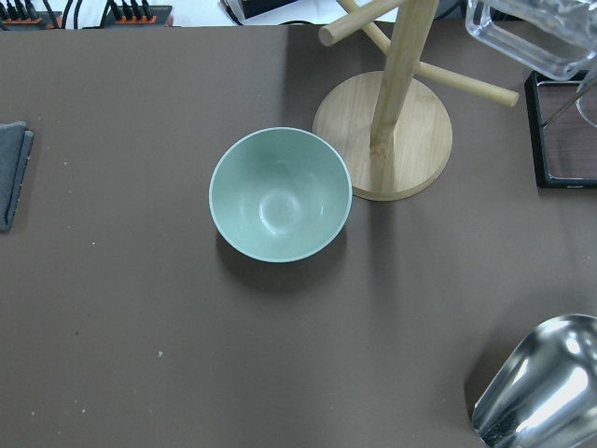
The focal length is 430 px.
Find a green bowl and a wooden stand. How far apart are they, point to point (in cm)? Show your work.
Green bowl: pixel (281, 190), depth ≈ 45.3 cm
Wooden stand: pixel (386, 123), depth ≈ 42.2 cm
Difference in the image plane ≈ 12.2 cm
Depth difference = 45.3 - 42.2 = 3.1 cm
Total distance = √(difference in the image plane² + depth difference²) = √(12.2² + 3.1²) = 12.6 cm
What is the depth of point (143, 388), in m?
0.416
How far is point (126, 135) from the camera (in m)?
0.491
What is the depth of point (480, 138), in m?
0.472
